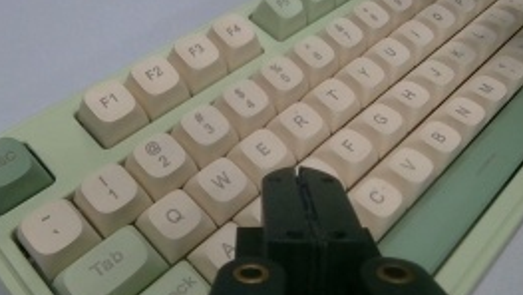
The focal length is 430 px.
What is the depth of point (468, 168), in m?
0.15
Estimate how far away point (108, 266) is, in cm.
11.6
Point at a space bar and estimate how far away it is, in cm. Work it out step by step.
Location: (422, 240)
Edge pixels: (457, 157), (496, 194)
Apparent span = sqrt((496 - 457)**2 + (194 - 157)**2) = 54 px
Actual span ~ 1.8 cm
Depth = focal length * actual span / apparent span = 430 * 1.8 / 54 = 14.3 cm
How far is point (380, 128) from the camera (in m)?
0.15
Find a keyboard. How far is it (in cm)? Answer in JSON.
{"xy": [410, 74], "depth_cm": 17.2}
